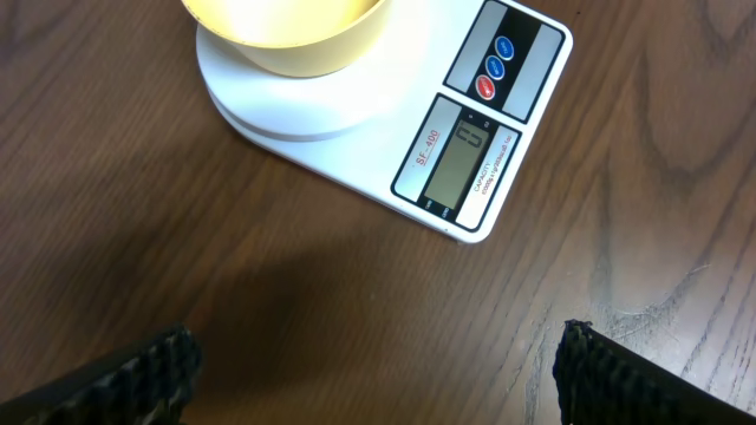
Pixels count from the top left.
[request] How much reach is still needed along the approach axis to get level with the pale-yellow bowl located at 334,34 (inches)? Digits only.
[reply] 4.7
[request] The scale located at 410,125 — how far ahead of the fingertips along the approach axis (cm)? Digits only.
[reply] 15.4
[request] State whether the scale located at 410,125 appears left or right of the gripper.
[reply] right
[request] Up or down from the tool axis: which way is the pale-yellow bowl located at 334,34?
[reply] up
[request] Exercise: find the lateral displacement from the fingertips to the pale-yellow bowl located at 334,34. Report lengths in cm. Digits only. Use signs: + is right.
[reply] -2.0
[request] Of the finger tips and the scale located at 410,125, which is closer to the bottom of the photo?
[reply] the finger tips
